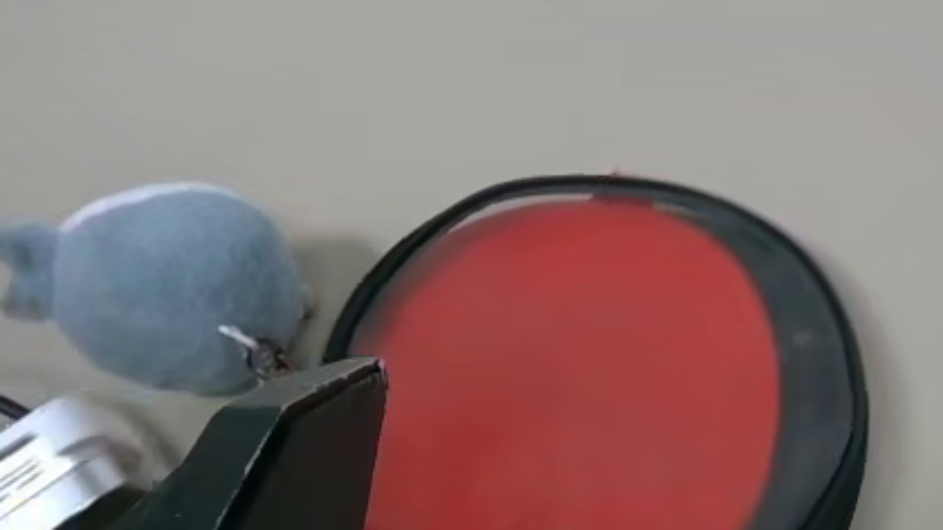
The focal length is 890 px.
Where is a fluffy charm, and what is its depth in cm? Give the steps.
Location: (171, 284)
Opposite edges: (132, 189), (170, 387)
Apparent size = √((170 − 132)² + (387 − 189)²) = 202 px
Physical size ≈ 6.7 cm
Distance = focal length × physical size / apparent size = 890 × 6.7 / 202 = 29.5 cm
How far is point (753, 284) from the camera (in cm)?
28.8
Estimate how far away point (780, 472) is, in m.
0.241
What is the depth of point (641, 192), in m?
0.327
